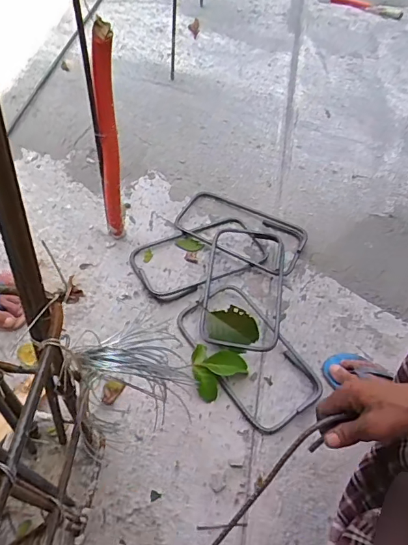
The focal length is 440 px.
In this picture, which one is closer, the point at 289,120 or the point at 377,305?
the point at 377,305

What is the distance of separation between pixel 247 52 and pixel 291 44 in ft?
0.677

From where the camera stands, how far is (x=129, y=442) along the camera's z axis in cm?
78.8

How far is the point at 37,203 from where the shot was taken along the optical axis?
42.17 inches

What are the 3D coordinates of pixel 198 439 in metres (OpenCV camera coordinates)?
(-0.009, 0.299, 0.800)

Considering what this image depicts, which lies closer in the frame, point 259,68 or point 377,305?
point 377,305

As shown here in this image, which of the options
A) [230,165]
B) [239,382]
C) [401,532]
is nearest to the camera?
[401,532]

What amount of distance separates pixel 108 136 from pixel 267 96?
2.617 feet

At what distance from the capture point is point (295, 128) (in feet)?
4.484

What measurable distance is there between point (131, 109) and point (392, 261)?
0.857m

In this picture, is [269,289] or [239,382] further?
[269,289]

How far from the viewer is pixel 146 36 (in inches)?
61.86

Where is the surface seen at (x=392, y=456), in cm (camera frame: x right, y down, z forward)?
(23.8, 23.2, 56.8)

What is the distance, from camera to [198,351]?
34.50 inches

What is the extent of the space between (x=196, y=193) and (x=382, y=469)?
2.527 feet

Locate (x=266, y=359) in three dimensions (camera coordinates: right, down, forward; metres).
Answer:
(0.126, 0.175, 0.898)

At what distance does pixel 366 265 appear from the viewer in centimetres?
107.8

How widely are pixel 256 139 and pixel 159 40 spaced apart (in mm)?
577

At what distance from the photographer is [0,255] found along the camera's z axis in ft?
3.224

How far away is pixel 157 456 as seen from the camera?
778 mm

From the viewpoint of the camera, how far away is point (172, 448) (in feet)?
2.586

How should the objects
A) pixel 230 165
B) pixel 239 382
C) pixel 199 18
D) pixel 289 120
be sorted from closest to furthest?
pixel 239 382 → pixel 230 165 → pixel 289 120 → pixel 199 18

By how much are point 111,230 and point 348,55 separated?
125.0 centimetres
